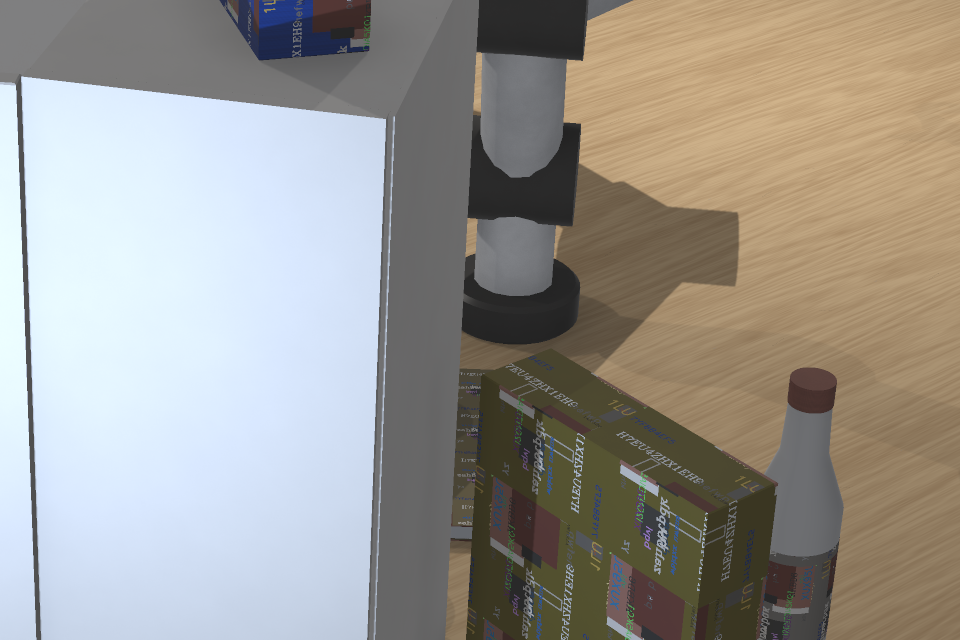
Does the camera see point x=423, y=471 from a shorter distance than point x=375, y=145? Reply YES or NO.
NO
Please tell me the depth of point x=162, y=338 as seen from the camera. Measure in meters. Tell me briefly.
It's 1.42 metres away.
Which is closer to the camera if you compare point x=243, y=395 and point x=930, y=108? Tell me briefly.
Point x=243, y=395 is nearer the lens.
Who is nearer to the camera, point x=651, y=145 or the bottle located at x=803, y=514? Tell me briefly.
the bottle located at x=803, y=514
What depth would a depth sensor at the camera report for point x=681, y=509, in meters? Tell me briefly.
The camera is 1.49 metres from point x=681, y=509.
